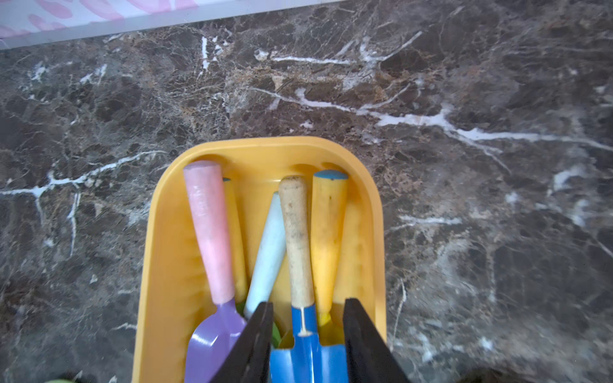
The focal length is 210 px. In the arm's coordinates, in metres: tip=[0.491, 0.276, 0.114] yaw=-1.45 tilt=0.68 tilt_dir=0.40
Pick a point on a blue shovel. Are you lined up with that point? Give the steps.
Blue shovel: pixel (304, 327)
Where the gripper would land if lowered straight down: (323, 283)
Error right in the image: about -0.014 m
Error up in the image: about -0.029 m
Image right, in the arm's axes = (cos(yaw), sin(yaw)) = (cos(-1.45), sin(-1.45)) = (0.121, -0.993)
Image up, in the arm's axes = (-sin(yaw), cos(yaw)) = (0.993, 0.121)
Move = error right * image right + error up * image up = -0.014 * (0.121, -0.993) + (-0.029) * (0.993, 0.121) = (-0.030, 0.010) m
New position = tip + move = (0.491, 0.276) + (-0.030, 0.010) = (0.461, 0.286) m
Distance to move = sqrt((-0.030)^2 + 0.010^2) = 0.032 m
Lined up (within 0.02 m)? 0.032 >= 0.02, so no
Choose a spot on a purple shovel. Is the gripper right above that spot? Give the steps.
Purple shovel: pixel (212, 341)
Where the gripper would land if lowered straight down: (323, 283)
Error right in the image: about -0.093 m
Error up in the image: about -0.049 m
Image right, in the arm's axes = (cos(yaw), sin(yaw)) = (cos(-1.45), sin(-1.45)) = (0.121, -0.993)
Image up, in the arm's axes = (-sin(yaw), cos(yaw)) = (0.993, 0.121)
Move = error right * image right + error up * image up = -0.093 * (0.121, -0.993) + (-0.049) * (0.993, 0.121) = (-0.060, 0.086) m
New position = tip + move = (0.491, 0.276) + (-0.060, 0.086) = (0.431, 0.362) m
Distance to move = sqrt((-0.060)^2 + 0.086^2) = 0.105 m
Lined up (within 0.02 m)? 0.105 >= 0.02, so no
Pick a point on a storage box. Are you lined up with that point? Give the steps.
Storage box: pixel (166, 238)
Where the gripper would land if lowered straight down: (323, 283)
Error right in the image: about -0.116 m
Error up in the image: about 0.028 m
Image right, in the arm's axes = (cos(yaw), sin(yaw)) = (cos(-1.45), sin(-1.45)) = (0.121, -0.993)
Image up, in the arm's axes = (-sin(yaw), cos(yaw)) = (0.993, 0.121)
Move = error right * image right + error up * image up = -0.116 * (0.121, -0.993) + 0.028 * (0.993, 0.121) = (0.014, 0.119) m
New position = tip + move = (0.491, 0.276) + (0.014, 0.119) = (0.505, 0.395) m
Distance to move = sqrt(0.014^2 + 0.119^2) = 0.120 m
Lined up (within 0.02 m)? 0.120 >= 0.02, so no
